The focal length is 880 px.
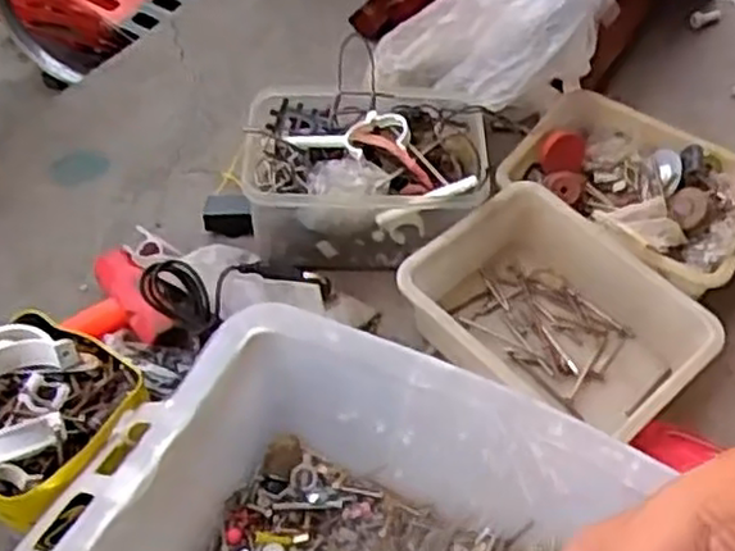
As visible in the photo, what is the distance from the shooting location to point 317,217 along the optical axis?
70.7 cm

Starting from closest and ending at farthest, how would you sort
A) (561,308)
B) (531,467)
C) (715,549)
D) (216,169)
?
(715,549)
(531,467)
(561,308)
(216,169)

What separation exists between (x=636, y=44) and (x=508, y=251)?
13.27 inches

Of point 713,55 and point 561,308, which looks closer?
point 561,308

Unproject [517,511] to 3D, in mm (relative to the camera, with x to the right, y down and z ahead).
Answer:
(99, 156, 578)

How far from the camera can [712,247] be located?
716 mm

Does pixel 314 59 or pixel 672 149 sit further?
pixel 314 59

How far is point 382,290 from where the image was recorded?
752 mm

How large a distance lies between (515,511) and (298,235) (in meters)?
0.30

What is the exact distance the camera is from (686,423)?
66.6cm

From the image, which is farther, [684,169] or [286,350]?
[684,169]

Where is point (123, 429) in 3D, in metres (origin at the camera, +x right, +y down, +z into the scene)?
(-0.155, 0.099, 0.568)

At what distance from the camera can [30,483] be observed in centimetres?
54.9

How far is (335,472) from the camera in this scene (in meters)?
0.62

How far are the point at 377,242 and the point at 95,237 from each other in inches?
10.14

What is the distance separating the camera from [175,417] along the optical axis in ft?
1.81

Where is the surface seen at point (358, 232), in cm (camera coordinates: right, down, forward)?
(-0.7, -3.6, 72.9)

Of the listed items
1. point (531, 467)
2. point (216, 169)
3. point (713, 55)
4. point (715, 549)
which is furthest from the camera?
point (713, 55)

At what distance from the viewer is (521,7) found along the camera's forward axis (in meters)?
0.76

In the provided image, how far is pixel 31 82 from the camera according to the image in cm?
117.4

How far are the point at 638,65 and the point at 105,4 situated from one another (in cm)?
70.8

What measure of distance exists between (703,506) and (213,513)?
0.33 meters

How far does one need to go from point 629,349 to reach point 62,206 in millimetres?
525
